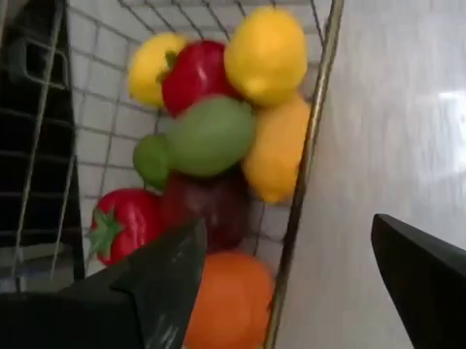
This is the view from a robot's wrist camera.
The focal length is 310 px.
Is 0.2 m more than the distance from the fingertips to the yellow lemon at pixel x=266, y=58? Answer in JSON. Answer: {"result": true}
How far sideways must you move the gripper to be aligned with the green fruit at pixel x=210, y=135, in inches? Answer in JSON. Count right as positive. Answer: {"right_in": -1.4}
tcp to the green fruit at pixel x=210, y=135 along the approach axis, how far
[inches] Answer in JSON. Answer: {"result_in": 3.3}
